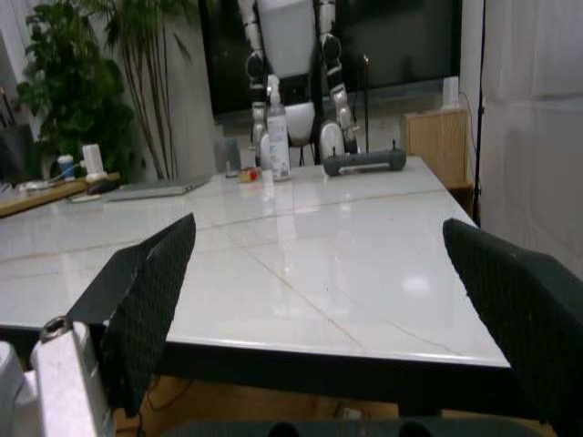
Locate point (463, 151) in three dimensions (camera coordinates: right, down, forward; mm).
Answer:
(1183, -363, 2002)

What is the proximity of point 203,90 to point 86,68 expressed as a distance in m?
0.99

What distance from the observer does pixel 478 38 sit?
77.72 inches

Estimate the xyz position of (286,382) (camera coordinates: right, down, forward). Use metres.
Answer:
(-0.003, 0.111, 0.271)

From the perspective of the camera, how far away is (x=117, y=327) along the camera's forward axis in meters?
0.07

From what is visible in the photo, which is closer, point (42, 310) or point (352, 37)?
point (42, 310)

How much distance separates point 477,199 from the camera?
2003mm

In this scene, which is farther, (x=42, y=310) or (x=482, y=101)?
(x=482, y=101)

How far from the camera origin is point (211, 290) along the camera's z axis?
0.35m

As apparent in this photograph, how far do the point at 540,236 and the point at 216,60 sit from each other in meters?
2.40

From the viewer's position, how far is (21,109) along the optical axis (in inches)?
111.54

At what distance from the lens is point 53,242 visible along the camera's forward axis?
0.61 meters

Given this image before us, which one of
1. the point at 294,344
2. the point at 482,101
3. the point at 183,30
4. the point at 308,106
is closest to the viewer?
the point at 294,344

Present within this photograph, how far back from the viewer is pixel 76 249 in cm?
55.1

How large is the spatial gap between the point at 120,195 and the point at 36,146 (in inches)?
96.36

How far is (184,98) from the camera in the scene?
2.82 meters

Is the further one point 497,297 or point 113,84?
point 113,84

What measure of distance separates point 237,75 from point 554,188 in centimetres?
219.1

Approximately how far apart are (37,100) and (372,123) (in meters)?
2.82

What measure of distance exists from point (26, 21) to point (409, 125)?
319.1cm

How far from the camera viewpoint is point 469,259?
108 millimetres

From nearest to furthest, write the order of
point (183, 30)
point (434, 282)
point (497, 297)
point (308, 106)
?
point (497, 297)
point (434, 282)
point (308, 106)
point (183, 30)

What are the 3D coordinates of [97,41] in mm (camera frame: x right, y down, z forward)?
(-1760, -1245, 2667)
